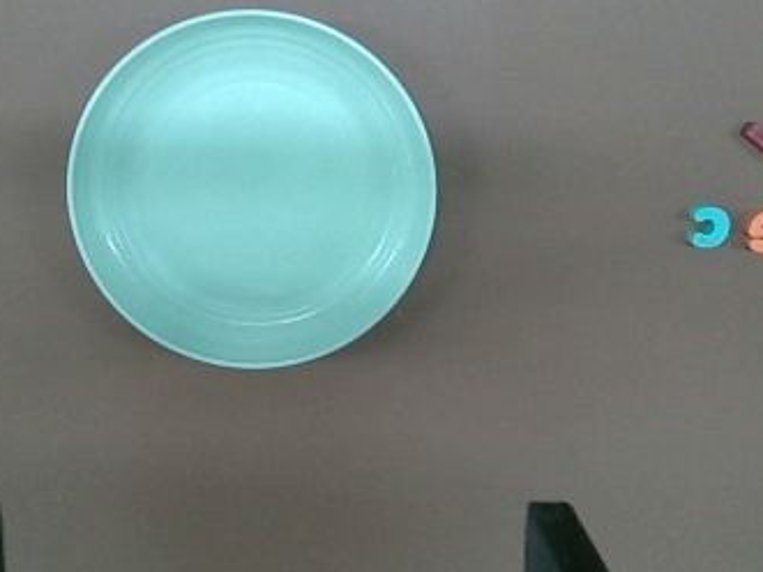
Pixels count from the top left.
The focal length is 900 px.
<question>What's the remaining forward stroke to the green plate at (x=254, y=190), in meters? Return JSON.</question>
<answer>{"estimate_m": 0.341}</answer>
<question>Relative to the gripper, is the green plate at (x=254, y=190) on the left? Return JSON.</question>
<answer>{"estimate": true}</answer>
